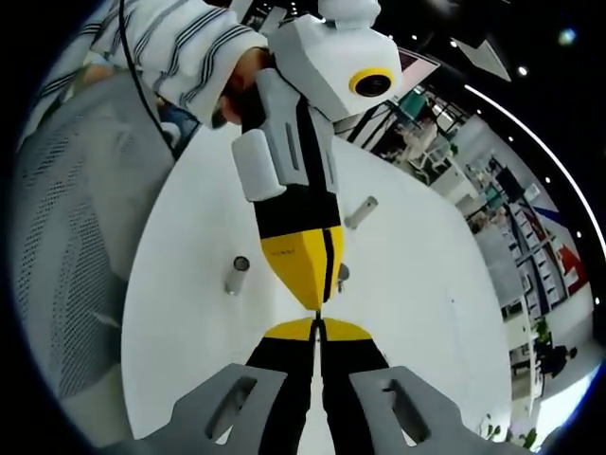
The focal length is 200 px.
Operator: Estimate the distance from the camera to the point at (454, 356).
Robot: 27.6cm
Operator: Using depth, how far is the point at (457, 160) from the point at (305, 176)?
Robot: 561.8cm
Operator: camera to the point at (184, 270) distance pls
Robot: 17.3cm
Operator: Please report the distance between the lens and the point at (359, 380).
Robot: 5.1cm
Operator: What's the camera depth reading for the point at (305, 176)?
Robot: 9.6cm
